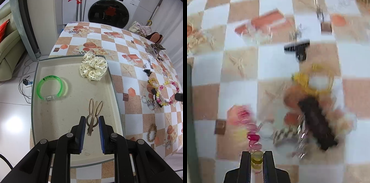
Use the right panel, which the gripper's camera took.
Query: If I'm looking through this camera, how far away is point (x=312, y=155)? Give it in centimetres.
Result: 22.3cm
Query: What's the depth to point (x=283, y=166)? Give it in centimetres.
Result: 22.5cm
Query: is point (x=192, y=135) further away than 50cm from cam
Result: no
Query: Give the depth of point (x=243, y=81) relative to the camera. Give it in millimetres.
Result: 270mm
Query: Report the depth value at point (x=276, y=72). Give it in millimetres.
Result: 266mm
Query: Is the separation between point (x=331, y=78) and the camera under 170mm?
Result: no
